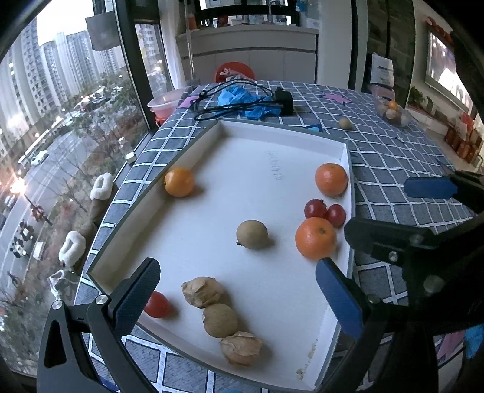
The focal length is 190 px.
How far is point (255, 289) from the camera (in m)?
0.144
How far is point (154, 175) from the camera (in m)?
0.253
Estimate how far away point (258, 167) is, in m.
0.240
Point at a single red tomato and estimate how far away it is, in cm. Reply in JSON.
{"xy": [156, 304], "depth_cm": 12.3}
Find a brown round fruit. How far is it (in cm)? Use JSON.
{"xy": [252, 234], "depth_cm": 15.5}
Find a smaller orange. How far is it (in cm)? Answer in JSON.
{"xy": [178, 182], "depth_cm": 19.7}
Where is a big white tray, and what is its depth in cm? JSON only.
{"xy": [272, 136], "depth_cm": 26.7}
